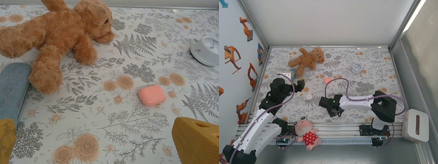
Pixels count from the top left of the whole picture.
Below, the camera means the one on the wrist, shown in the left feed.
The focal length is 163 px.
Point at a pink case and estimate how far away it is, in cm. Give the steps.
Location: (152, 94)
Endpoints: (148, 86), (155, 105)
Apparent span = sqrt((155 - 148)^2 + (105 - 86)^2) = 20 px
Real span ≈ 4.4 cm
Distance = focal length * real span / apparent span = 163 * 4.4 / 20 = 35.9 cm
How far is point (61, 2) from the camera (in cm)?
38.5
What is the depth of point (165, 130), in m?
0.331
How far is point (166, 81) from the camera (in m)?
0.414
